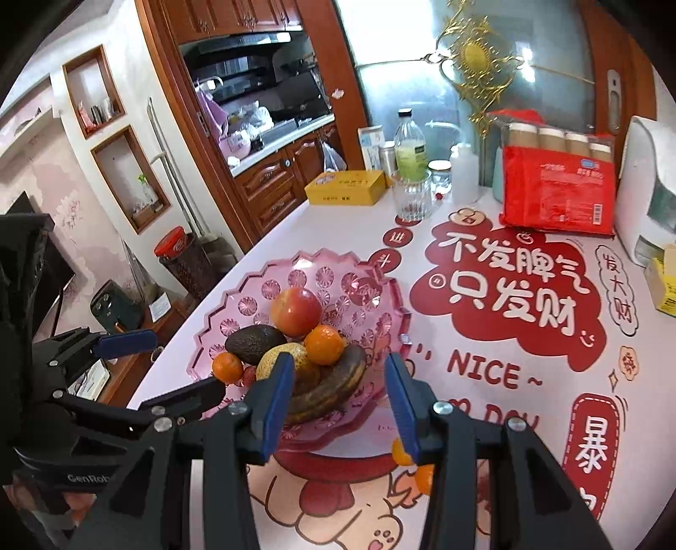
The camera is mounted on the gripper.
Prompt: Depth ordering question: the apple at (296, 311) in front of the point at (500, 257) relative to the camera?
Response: yes

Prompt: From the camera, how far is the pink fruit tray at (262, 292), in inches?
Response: 14.9 in

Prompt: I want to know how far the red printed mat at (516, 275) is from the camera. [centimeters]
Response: 33.5 cm

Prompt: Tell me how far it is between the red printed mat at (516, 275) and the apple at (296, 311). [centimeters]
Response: 33.3 cm

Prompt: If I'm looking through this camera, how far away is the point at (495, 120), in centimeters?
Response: 31.9 cm

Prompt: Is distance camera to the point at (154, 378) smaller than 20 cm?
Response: no

